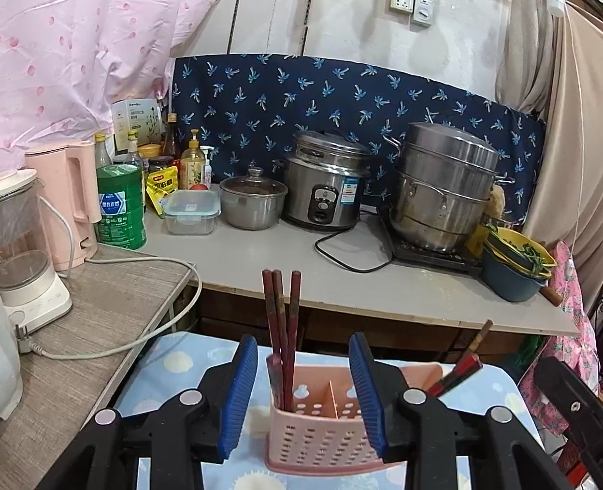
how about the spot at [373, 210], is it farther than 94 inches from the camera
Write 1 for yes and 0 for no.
0
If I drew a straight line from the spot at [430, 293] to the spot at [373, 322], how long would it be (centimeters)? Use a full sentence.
A string stretched from the spot at [430, 293] to the spot at [373, 322] would measure 15.4 centimeters.
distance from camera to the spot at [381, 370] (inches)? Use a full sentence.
The distance between the lens and the spot at [381, 370] is 3.6 inches.
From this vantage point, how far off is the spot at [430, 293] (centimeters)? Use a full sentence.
In camera coordinates, the spot at [430, 293] has a depth of 64.7 centimeters.
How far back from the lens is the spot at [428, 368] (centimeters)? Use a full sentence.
In this image, the depth of the spot at [428, 368] is roughly 29.1 centimeters.
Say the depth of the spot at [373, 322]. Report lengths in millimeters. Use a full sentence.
Relative to the camera, the spot at [373, 322] sits at a depth of 677 millimeters.
